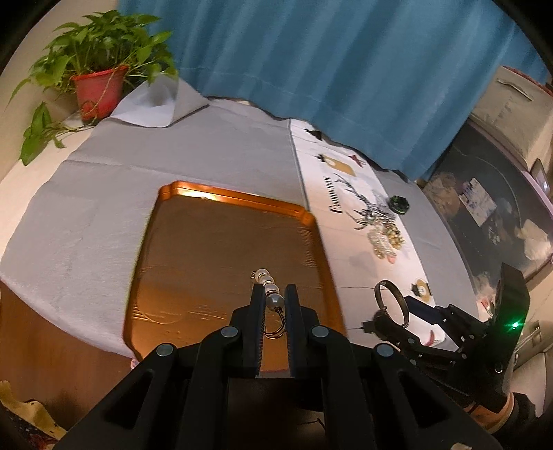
Which is farther away in this picture, pixel x=195, y=216 or pixel x=276, y=140?
pixel x=276, y=140
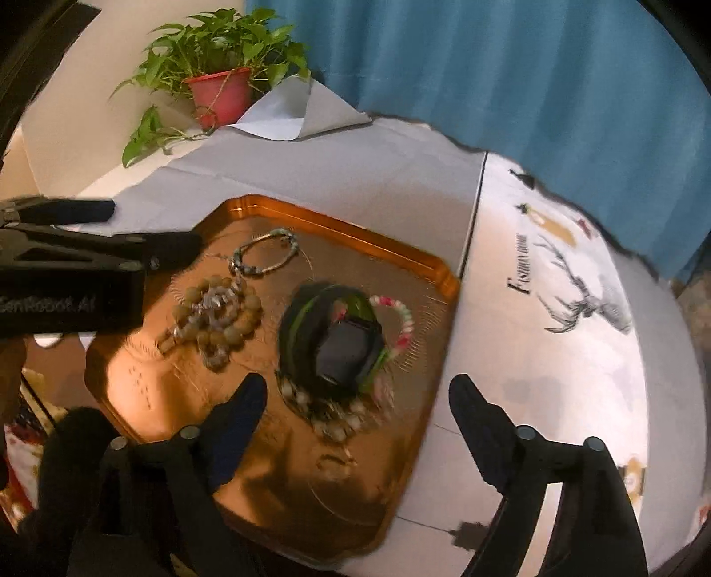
Which is farther away in this picture, pixel x=379, y=427 or pixel x=475, y=218?
pixel x=475, y=218
